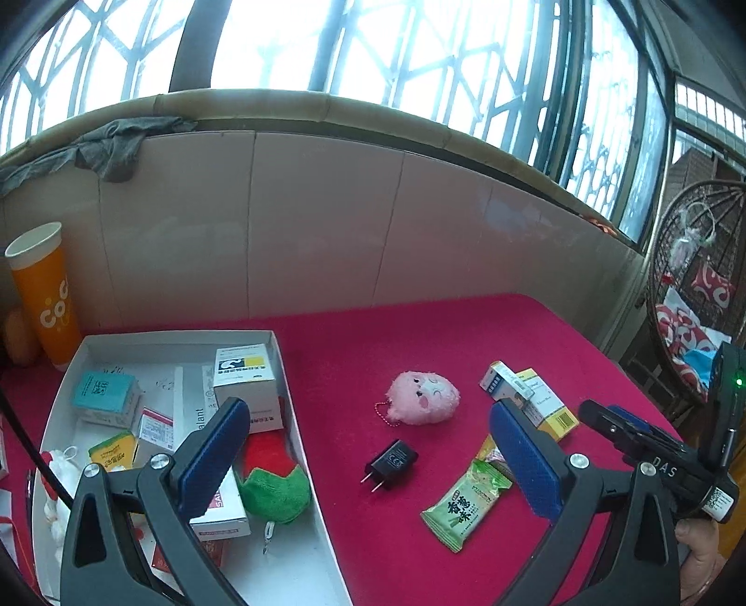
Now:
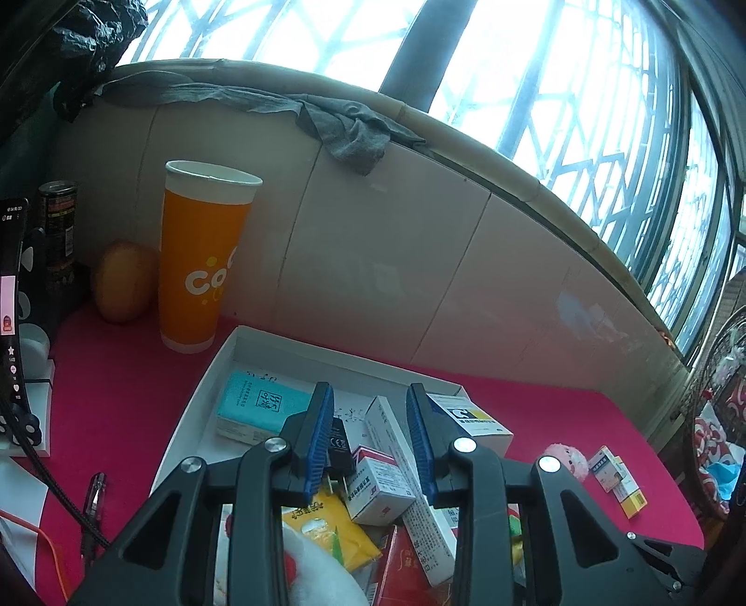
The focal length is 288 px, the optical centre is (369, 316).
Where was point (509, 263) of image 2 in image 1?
[309, 190]
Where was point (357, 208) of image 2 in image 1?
[139, 206]
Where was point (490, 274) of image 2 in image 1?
[289, 209]
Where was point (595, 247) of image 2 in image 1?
[447, 140]
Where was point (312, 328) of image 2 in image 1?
[152, 315]
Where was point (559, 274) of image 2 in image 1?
[388, 181]
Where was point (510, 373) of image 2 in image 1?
[374, 298]
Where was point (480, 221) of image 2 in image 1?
[254, 163]
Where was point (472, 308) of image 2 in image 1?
[286, 248]
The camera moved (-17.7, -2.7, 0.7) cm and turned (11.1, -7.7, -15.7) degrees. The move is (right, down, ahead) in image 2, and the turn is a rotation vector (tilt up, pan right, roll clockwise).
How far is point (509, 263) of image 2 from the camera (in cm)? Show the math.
Match in image 1: (309, 190)
Lens distortion: too large to triangulate
Depth by eye ≈ 34.3 cm
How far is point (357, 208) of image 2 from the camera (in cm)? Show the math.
Match in image 1: (139, 206)
Lens distortion: too large to triangulate
Depth by eye ≈ 28.0 cm
